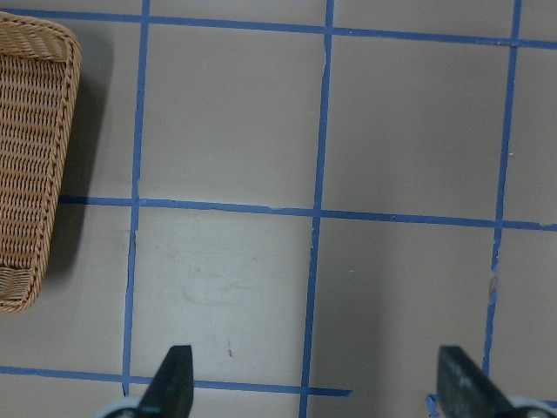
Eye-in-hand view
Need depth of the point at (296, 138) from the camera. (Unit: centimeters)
Estimated at 53.3 cm.
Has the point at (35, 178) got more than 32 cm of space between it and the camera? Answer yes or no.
Yes.
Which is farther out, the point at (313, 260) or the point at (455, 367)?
My answer is the point at (313, 260).
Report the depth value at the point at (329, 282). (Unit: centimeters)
Roughly 53.8 cm.
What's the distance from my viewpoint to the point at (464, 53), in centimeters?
Roughly 52.7 cm.
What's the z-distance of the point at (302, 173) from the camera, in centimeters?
It's 53.4 cm away.
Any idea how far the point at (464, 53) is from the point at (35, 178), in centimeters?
Estimated: 58.8 cm.
